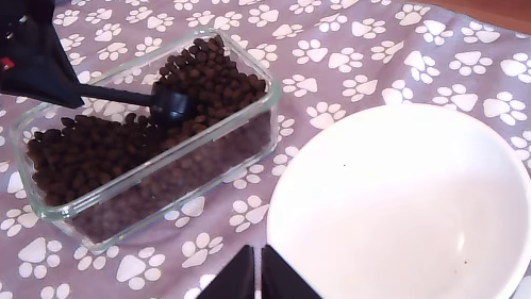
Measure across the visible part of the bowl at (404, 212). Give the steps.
Actual span ≈ 12.8 cm
Edges: (309, 142), (512, 293)
Span in pixels = √((512 - 309)² + (293 - 142)²) = 253 px
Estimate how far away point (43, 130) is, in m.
0.371
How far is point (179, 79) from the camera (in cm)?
39.0
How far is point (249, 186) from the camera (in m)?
0.363
